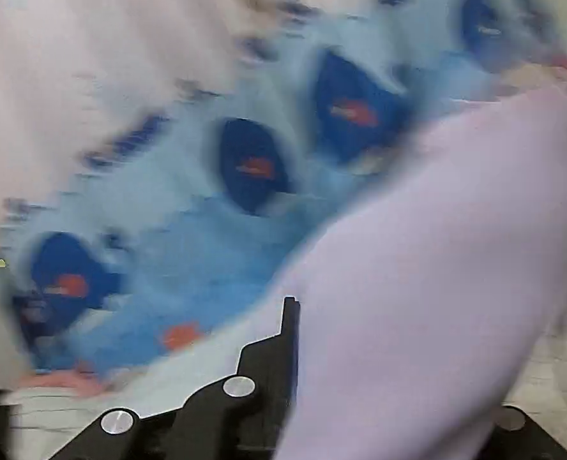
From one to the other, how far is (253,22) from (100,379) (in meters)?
0.865

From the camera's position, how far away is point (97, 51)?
786mm

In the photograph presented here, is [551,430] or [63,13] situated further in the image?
[63,13]

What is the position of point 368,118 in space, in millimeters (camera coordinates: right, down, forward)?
(175, -229, 775)

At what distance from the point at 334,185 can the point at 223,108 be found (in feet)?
0.986

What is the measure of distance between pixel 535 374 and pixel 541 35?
94.5 cm

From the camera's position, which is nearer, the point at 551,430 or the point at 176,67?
the point at 551,430

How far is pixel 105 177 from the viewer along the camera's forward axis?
0.871 meters

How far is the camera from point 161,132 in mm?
850

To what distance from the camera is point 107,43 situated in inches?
30.76

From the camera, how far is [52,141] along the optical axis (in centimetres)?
84.3

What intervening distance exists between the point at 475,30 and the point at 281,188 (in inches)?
24.17

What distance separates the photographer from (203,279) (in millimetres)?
914

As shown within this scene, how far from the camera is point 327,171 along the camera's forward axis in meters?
0.783

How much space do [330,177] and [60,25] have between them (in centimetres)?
76.4

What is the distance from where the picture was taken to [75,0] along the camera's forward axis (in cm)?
74.4

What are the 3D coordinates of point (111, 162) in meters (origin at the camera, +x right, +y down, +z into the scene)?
(-0.411, -0.157, 0.863)

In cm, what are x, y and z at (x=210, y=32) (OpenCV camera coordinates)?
(-16.5, -43.0, 77.6)

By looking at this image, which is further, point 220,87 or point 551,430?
point 220,87

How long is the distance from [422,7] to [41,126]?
96.7cm

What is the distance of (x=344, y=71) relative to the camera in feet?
2.478
